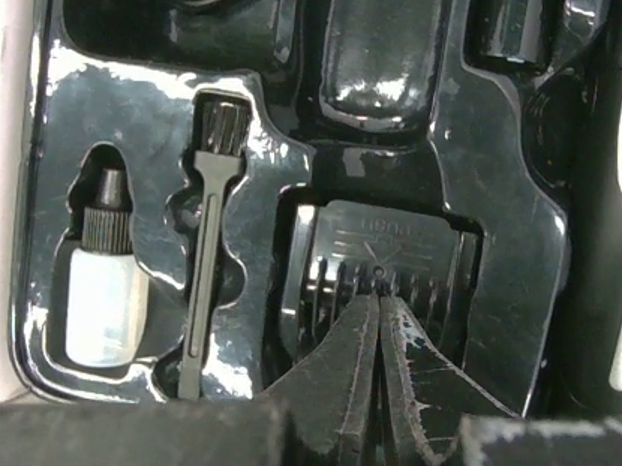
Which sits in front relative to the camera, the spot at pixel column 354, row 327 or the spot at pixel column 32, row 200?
the spot at pixel column 354, row 327
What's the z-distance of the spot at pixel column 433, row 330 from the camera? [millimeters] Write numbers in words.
one hundred sixty millimetres
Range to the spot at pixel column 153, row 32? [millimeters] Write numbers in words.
one hundred ninety-eight millimetres
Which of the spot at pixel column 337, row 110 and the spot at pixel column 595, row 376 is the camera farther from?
the spot at pixel column 337, row 110
